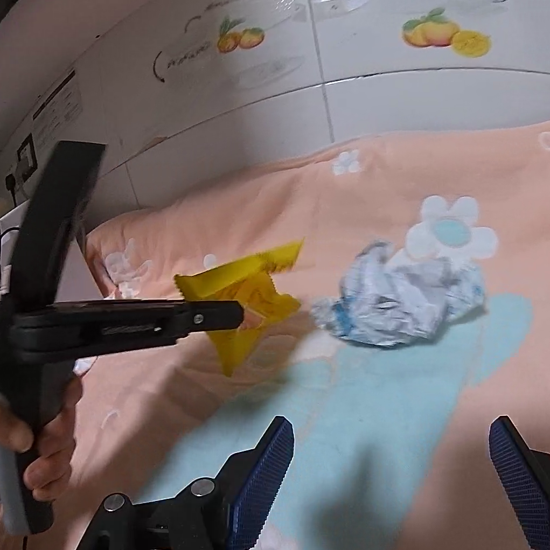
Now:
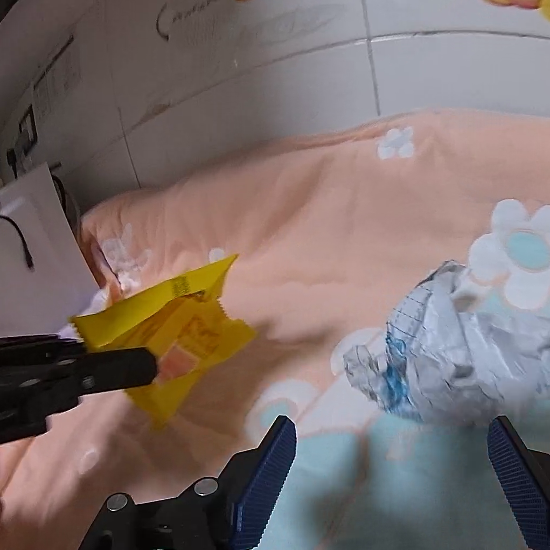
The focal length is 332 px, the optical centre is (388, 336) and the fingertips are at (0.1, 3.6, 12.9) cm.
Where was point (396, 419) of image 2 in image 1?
[352, 347]
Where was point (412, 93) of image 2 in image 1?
[357, 123]
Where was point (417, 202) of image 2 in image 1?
[363, 204]
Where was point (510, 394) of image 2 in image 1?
[430, 316]
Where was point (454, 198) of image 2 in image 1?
[391, 199]
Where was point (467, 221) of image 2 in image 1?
[402, 215]
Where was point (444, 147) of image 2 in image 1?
[381, 162]
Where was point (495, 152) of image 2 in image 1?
[420, 162]
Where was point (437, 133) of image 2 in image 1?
[376, 152]
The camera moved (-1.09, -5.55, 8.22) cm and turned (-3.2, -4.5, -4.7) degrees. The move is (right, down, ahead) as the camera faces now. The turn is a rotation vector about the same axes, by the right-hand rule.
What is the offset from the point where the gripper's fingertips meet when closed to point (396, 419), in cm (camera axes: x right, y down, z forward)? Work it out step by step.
In image 1: (352, 347)
Lens distortion: small
With the camera's turn undone = (352, 347) rotated by (3.2, 4.5, 4.7) degrees = (378, 327)
Parallax in y = 327 - 419 = -92 px
Pixels from centre = 327 - 336 = -9 px
Depth = (focal length × move down - pixels from centre × move ahead) / parallax = (332 × (-5.55) - (-9) × 8.22) / (-92) = (-1842.6 - (-73.98)) / (-92) = -1768.62 / (-92) = 19.2 cm
Right of the camera = (x - centre x) × depth / focal length = (396 - 388) × 19.2 / 332 = 0.5 cm
Down from the camera = (y - centre y) × depth / focal length = (419 - 336) × 19.2 / 332 = 4.8 cm
From the fingertips = (right, down, depth) - fingertips = (0.5, 4.8, 19.2) - (0.1, 3.6, 12.9) = (0.4, 1.2, 6.3) cm
Between the fingers? no
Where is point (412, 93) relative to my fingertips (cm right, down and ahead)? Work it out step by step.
In image 1: (357, 123)
Lens distortion: too large to triangulate
Depth by eye ≈ 23.0 cm
Right of the camera ≈ 2.1 cm
Down from the camera ≈ -21.0 cm
From the fingertips = (right, down, depth) - fingertips = (2.1, -21.0, 23.0) - (0.1, 3.6, 12.9) = (2.0, -24.6, 10.1) cm
Between the fingers? no
